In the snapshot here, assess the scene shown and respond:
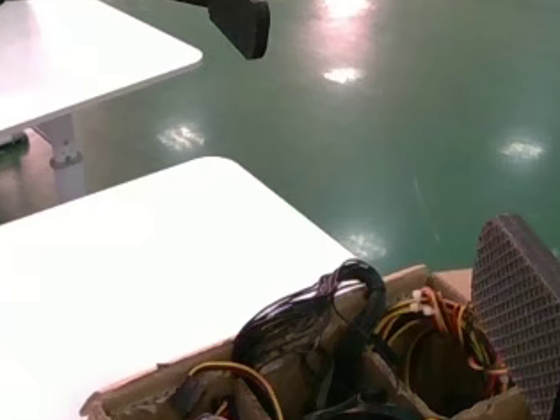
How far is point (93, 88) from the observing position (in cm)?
133.5

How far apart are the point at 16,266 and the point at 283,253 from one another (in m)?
0.335

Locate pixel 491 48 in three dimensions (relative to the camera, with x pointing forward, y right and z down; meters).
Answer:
(3.083, 0.794, -0.617)

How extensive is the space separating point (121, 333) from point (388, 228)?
1358 millimetres

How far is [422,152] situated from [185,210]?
4.975 feet

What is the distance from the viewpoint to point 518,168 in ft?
7.824

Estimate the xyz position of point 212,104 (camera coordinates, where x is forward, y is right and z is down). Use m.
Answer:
(2.672, -0.240, -0.366)

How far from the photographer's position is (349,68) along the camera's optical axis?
2.918 metres

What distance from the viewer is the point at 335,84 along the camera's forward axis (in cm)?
280.8

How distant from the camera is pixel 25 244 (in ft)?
3.210

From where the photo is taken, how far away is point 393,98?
272.7 cm

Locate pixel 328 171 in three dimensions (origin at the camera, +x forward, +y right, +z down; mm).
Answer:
(2338, 133, -114)

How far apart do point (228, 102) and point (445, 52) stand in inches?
35.51

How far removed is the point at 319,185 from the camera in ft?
7.455

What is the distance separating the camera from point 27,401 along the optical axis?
76.5cm

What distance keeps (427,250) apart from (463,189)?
31.4cm

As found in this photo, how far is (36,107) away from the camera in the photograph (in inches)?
49.85
